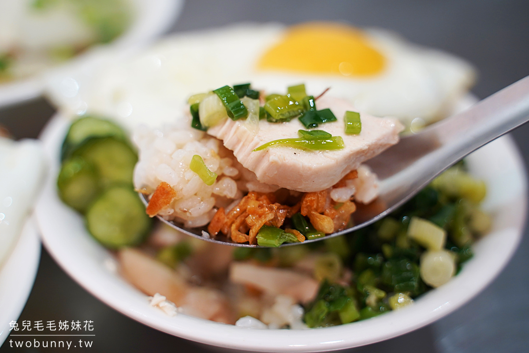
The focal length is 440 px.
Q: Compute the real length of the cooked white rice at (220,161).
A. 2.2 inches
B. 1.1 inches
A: A.
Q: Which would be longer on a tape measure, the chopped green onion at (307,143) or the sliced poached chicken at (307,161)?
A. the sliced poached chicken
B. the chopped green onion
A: A.
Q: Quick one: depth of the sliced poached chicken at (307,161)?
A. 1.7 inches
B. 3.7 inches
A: B.
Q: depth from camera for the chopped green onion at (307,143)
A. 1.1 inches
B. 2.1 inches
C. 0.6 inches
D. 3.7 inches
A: D.
